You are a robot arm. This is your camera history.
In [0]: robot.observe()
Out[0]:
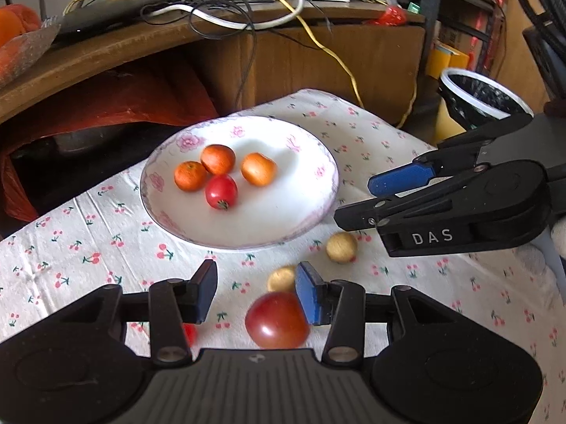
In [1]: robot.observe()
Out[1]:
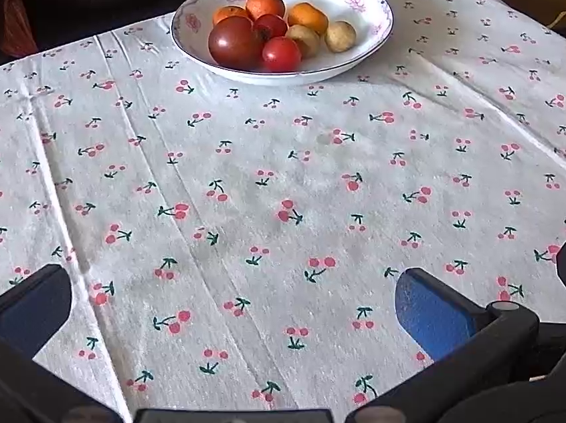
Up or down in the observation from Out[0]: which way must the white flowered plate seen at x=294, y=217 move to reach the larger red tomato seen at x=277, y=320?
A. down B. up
A. down
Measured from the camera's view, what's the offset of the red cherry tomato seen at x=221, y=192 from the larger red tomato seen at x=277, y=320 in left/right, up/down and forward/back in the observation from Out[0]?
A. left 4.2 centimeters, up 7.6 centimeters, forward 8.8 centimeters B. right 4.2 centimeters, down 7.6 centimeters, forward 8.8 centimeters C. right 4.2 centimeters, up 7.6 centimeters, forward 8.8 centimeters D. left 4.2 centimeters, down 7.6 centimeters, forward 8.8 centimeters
A. left 4.2 centimeters, up 7.6 centimeters, forward 8.8 centimeters
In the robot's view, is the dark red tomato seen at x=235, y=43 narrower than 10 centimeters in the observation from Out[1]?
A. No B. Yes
B. Yes
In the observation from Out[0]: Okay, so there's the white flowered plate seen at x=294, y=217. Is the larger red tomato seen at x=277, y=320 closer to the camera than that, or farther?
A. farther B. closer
B. closer
